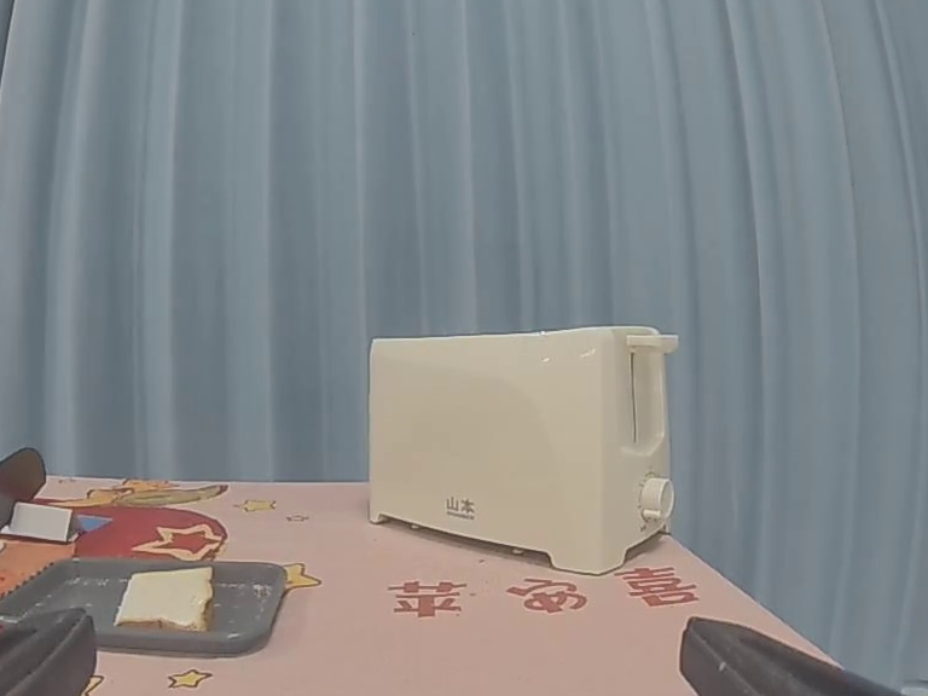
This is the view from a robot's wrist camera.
Relative to the grey plate seen at 251,590, tell me if the cream toaster is right or left in the image.
right
in the photo, does the grey plate seen at 251,590 have to go down or up to get to the cream toaster?
up
I'm curious, is the cream toaster narrower than 0.083 meters? (yes/no)
No
